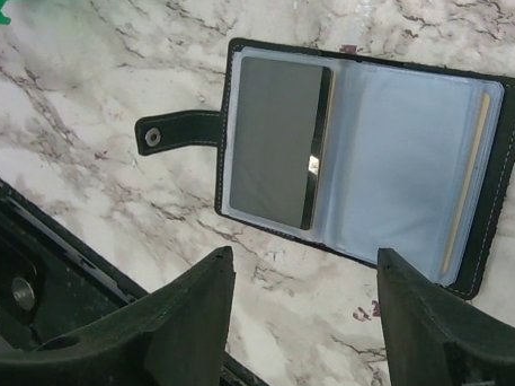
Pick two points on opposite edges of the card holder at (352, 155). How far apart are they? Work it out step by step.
Physical size ≈ 10.1 cm
Edges: (298, 241), (350, 54)
Apparent size = sqrt((350 - 298)^2 + (241 - 54)^2) = 194 px
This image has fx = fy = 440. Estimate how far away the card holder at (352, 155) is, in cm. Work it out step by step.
Depth = focal length * physical size / apparent size = 440 * 10.1 / 194 = 22.9 cm
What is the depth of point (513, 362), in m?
0.042
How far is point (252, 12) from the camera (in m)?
0.238
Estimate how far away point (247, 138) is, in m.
0.245
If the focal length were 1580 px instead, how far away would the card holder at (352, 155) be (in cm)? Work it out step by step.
Depth = focal length * physical size / apparent size = 1580 * 10.1 / 194 = 82.3 cm
